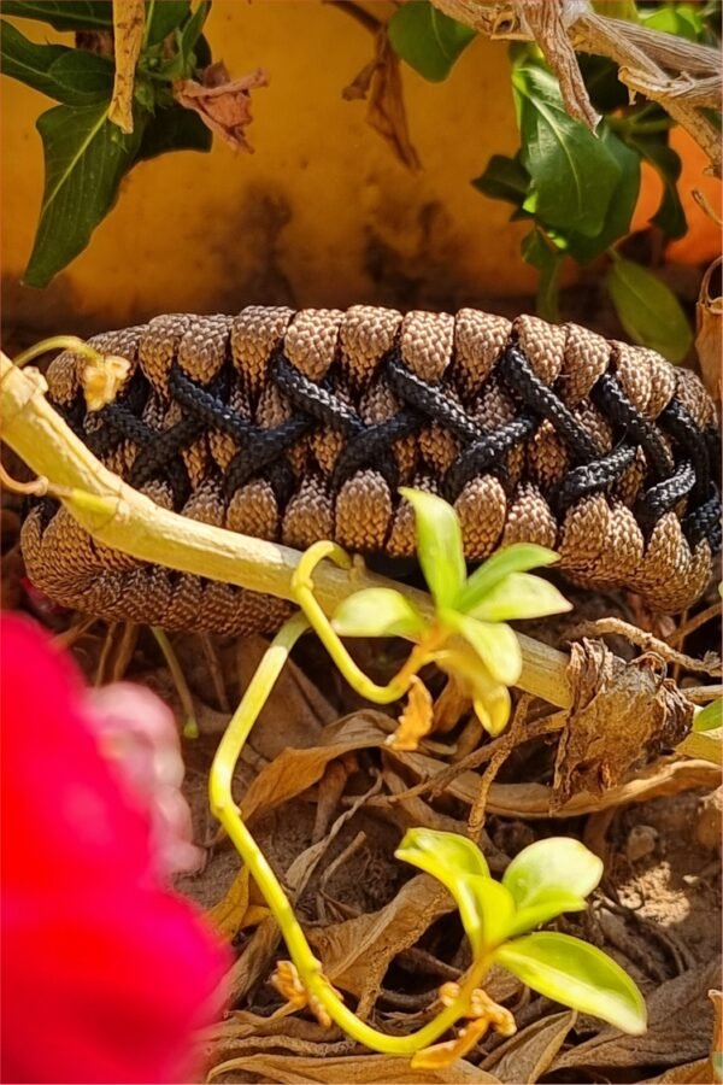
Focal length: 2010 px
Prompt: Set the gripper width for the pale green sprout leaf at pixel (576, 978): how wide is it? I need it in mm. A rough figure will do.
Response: 7 millimeters.

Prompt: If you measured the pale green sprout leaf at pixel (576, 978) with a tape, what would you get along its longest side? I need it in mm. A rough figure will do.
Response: 17 millimeters.

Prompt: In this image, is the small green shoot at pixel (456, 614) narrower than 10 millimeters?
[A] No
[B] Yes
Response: [A] No

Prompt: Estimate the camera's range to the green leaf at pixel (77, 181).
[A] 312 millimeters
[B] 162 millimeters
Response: [A] 312 millimeters

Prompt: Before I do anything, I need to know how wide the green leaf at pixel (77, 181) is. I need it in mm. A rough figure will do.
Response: 11 millimeters.

